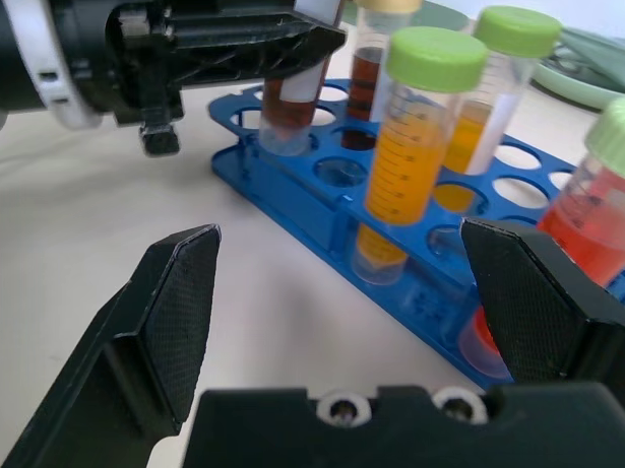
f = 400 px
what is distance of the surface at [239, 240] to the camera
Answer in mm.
roughly 220 millimetres
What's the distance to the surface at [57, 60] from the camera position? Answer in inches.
roughly 5.4 inches
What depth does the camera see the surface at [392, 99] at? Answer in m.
roughly 0.144 metres
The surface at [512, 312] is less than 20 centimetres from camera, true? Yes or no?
yes
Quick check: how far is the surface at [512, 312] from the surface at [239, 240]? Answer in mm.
roughly 161 millimetres
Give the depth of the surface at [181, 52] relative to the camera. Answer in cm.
roughly 14.3 centimetres
